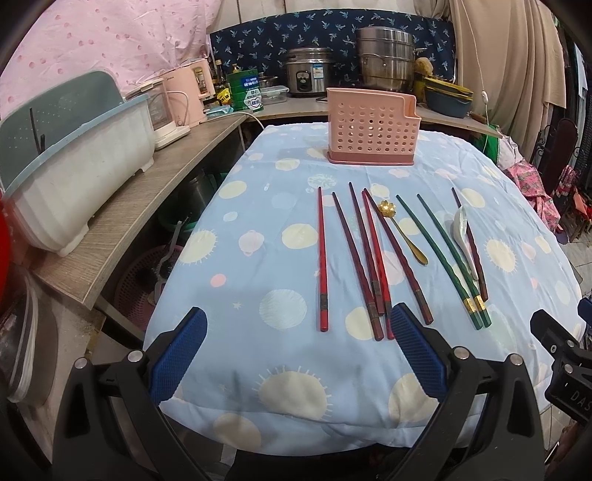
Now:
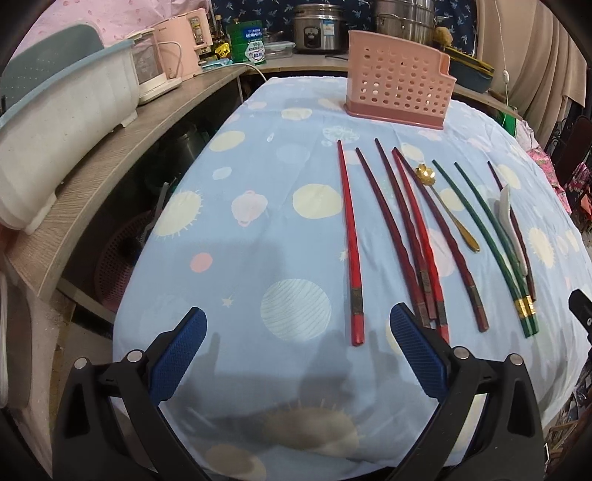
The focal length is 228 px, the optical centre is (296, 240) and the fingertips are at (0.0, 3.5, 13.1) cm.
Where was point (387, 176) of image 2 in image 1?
[355, 213]
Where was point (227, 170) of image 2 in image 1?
[234, 214]
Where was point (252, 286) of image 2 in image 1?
[254, 295]
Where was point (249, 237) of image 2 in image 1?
[252, 263]
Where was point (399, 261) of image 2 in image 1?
[357, 275]
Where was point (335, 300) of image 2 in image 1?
[310, 302]
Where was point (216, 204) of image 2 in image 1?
[227, 239]
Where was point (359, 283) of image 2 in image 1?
[325, 290]
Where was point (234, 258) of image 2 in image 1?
[240, 277]
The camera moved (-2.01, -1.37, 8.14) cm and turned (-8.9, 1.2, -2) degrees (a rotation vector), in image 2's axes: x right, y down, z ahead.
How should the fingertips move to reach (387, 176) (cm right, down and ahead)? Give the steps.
Match in image 1: (355, 213)
Lens distortion: too large to triangulate
Depth by eye: about 23.1 cm
Right of the camera: about 10.0 cm
Down from the camera: about -7.1 cm
From the fingertips = (right, down, depth) - fingertips = (10.0, -7.1, 23.1) - (0.0, 3.5, 13.1) = (10.0, -10.6, 10.0) cm
Would closing now pinch that exact spot? no
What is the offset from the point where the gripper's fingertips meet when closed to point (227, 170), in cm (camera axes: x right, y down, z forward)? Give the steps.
Match in image 1: (234, 214)
Lens distortion: small
Corrected for the turn = (234, 214) rotated by (8.9, -1.2, 2) degrees = (228, 175)
Shift in y = 175 - 170 = 5 px, too small to triangulate
Depth by eye: about 24.9 cm
Right of the camera: about -8.1 cm
Down from the camera: about -8.1 cm
From the fingertips = (right, down, depth) - fingertips = (-8.1, -8.1, 24.9) - (0.0, 3.5, 13.1) = (-8.1, -11.6, 11.8) cm
Would closing now pinch that exact spot? no
